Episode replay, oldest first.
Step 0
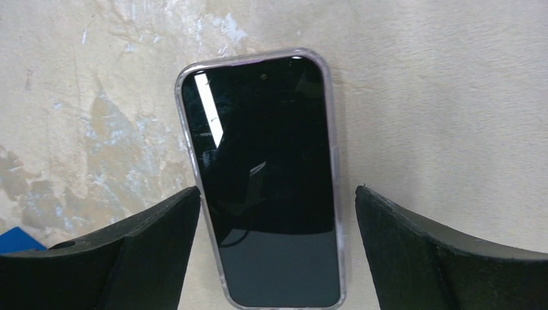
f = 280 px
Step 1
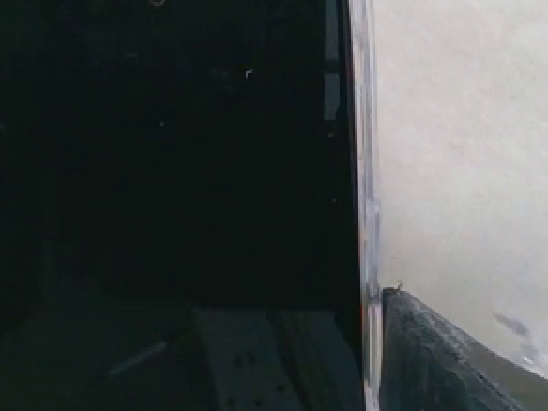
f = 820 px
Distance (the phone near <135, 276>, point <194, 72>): 3.5 centimetres
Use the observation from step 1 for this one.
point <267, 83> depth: 12.2 centimetres
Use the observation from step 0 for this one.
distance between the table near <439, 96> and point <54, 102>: 20.7 centimetres
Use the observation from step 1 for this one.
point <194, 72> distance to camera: 12.0 centimetres
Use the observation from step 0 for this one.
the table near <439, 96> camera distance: 13.3 centimetres
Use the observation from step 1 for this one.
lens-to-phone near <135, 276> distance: 13.2 centimetres
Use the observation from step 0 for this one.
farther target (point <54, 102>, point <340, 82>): Point <54, 102>
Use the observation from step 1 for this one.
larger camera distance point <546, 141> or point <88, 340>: Point <546, 141>
